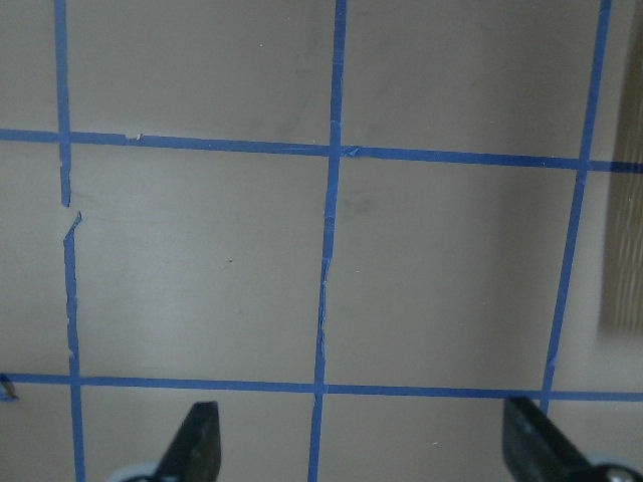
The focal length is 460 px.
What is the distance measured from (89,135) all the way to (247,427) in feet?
1.071

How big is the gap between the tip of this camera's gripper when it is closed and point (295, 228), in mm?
296

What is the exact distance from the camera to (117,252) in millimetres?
443

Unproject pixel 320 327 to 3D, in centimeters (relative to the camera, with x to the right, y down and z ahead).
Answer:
(-0.7, 9.0, 46.6)

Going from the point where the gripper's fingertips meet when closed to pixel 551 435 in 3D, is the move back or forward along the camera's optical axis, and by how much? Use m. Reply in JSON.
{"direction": "back", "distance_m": 0.040}

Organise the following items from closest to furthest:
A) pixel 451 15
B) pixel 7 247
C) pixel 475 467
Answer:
1. pixel 451 15
2. pixel 7 247
3. pixel 475 467

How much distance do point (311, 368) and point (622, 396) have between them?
0.335 meters

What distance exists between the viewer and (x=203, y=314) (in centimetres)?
45.9

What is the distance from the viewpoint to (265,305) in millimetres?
459

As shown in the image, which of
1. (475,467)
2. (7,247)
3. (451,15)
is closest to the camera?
(451,15)

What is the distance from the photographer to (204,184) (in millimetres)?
433

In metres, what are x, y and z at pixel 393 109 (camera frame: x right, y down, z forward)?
(0.060, -0.118, 0.426)

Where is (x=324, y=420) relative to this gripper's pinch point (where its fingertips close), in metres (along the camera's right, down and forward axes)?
(-0.014, 0.131, 0.327)

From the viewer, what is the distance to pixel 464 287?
463mm

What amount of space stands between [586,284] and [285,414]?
1.096 feet

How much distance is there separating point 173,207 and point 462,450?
39.4 cm

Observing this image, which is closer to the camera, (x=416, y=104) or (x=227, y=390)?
(x=416, y=104)

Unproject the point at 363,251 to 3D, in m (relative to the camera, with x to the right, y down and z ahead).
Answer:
(0.035, 0.013, 0.452)

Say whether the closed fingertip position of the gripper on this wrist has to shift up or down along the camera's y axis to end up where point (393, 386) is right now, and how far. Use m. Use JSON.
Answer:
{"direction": "down", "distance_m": 0.094}

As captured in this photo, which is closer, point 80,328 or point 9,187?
point 9,187

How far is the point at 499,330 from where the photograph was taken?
47.4 centimetres

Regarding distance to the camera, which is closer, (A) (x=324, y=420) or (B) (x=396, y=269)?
(B) (x=396, y=269)

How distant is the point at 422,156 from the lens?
0.436m

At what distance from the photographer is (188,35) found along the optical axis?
16.04 inches

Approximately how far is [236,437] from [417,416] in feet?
0.627

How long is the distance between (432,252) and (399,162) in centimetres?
9.4

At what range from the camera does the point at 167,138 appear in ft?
1.389
